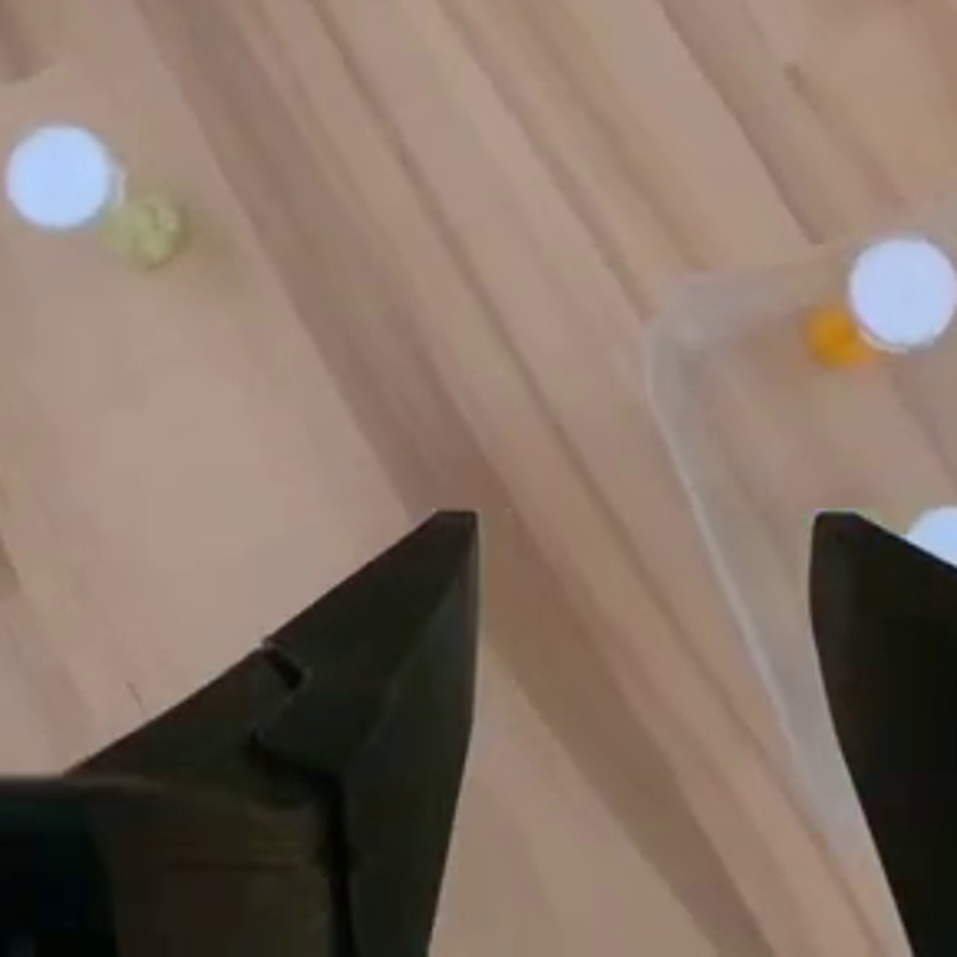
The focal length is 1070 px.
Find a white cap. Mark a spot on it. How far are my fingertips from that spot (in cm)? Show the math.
Where the fingertips would meet: pixel (665, 546), depth ≈ 10.9 cm
White cap: pixel (905, 282), depth ≈ 26.1 cm
Forward = object depth - fingertip depth = 26.1 - 10.9 = 15.2 cm
Right of the fingertips ≈ 7.4 cm
Down from the fingertips ≈ -3.9 cm
Total distance = √(forward² + right² + down²) = √(15.2² + 7.4² + (-3.9)²) = 17.3 cm
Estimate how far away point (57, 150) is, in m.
0.266
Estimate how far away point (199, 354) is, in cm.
32.3
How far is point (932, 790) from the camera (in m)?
0.080
